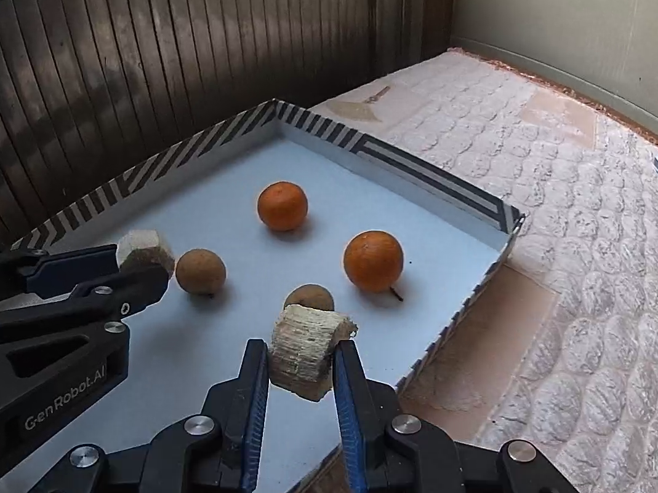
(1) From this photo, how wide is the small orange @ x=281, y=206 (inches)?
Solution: around 1.2 in
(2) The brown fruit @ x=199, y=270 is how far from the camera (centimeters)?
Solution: around 19.7 cm
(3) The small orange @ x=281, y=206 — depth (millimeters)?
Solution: around 227 mm
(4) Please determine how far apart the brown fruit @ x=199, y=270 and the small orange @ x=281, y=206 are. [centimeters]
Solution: around 6.5 cm
